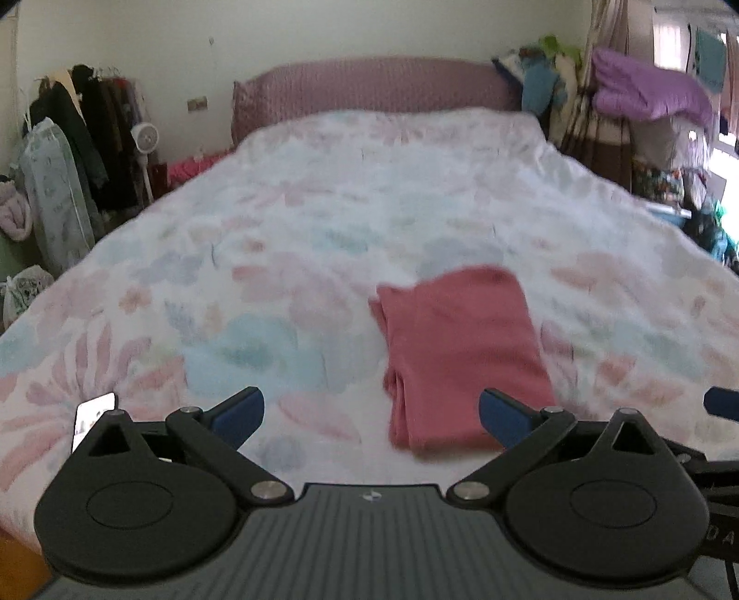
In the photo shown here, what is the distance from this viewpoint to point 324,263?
2.031ft

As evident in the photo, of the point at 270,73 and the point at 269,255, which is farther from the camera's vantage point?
the point at 270,73

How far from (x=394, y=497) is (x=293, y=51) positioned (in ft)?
8.67

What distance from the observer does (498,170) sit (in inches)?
44.85

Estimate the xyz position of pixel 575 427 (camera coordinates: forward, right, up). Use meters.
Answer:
(0.080, 0.058, -0.034)

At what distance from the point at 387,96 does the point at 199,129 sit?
4.802ft

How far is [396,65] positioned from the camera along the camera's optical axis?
5.893 ft

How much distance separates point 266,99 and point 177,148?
0.95 m

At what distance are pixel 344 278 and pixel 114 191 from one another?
2166 millimetres

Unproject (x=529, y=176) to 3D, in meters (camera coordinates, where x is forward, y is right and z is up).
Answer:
(1.079, 0.580, 0.471)

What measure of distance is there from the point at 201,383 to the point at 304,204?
658 millimetres

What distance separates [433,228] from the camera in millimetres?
731

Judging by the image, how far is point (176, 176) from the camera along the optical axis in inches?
78.59

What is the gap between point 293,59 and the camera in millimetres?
1922

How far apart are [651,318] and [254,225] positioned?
2.849ft

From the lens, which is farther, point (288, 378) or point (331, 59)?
point (331, 59)

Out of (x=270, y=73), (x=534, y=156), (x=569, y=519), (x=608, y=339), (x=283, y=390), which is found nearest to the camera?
(x=569, y=519)

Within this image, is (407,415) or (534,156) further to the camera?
(534,156)

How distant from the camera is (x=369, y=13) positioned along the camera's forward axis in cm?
172.0

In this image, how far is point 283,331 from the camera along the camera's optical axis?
45.4 cm

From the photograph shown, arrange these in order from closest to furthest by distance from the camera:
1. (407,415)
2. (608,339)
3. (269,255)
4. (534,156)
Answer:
(407,415), (608,339), (269,255), (534,156)

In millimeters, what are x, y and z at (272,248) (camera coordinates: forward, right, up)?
(675, -195, 120)

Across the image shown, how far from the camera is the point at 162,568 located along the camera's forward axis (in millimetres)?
36
